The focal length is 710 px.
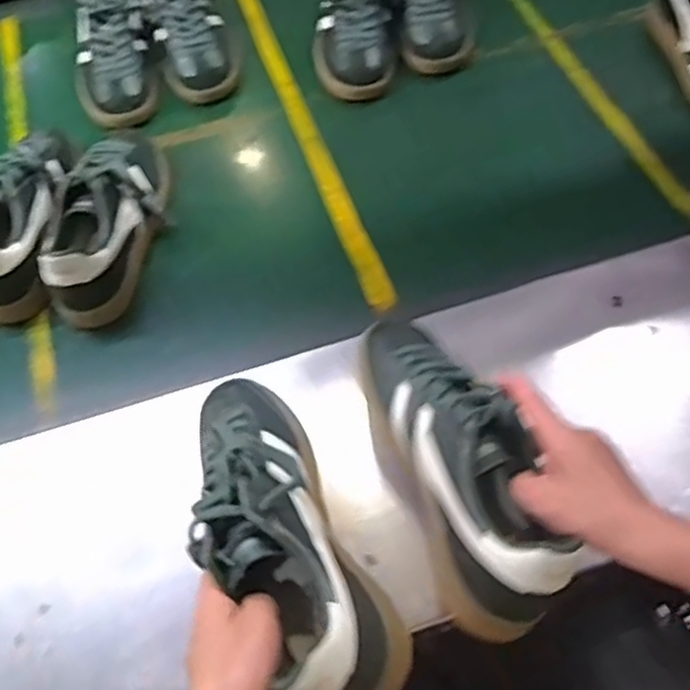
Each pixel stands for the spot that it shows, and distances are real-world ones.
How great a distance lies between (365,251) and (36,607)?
45.4 centimetres

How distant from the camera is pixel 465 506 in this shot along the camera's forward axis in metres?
0.469

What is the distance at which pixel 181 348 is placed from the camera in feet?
2.558

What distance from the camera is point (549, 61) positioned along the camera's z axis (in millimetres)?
880

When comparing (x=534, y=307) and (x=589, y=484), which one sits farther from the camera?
(x=534, y=307)

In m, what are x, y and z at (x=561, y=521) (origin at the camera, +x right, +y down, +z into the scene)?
(0.135, 0.110, 0.440)

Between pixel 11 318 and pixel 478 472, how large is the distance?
20.14 inches

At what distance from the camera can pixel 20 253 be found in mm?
698

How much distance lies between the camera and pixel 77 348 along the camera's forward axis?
722 mm

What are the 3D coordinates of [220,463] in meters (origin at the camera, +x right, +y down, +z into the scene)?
(-0.086, 0.081, 0.483)

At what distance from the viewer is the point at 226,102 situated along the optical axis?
94.1 centimetres

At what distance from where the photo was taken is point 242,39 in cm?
99.0

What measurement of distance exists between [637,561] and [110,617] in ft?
1.303

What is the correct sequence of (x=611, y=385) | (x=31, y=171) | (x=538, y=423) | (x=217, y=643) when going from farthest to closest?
1. (x=31, y=171)
2. (x=611, y=385)
3. (x=538, y=423)
4. (x=217, y=643)

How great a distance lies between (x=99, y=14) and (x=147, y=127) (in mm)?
146

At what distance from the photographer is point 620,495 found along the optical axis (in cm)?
42.6

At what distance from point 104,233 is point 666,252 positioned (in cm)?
55.7

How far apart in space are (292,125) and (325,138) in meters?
0.056

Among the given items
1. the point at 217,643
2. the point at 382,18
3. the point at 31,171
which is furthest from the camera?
the point at 382,18

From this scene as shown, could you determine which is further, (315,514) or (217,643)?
(315,514)

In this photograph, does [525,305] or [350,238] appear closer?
[525,305]

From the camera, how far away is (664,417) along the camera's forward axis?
0.612 metres

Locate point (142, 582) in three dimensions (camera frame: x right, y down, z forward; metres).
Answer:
(-0.166, 0.194, 0.576)
